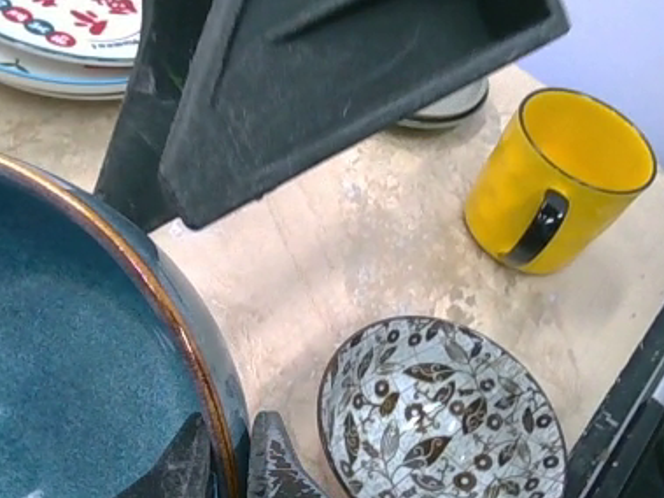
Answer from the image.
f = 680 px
Using the yellow cup as the origin, is the small grey-patterned bowl near column 438, row 426 up or down along the image's vertical axis? -> down
In the picture, would the small grey-patterned bowl near column 438, row 426 be moved right or left to get to the yellow cup? -> right
Is the yellow cup over 200 mm wide? (Y/N) -> N
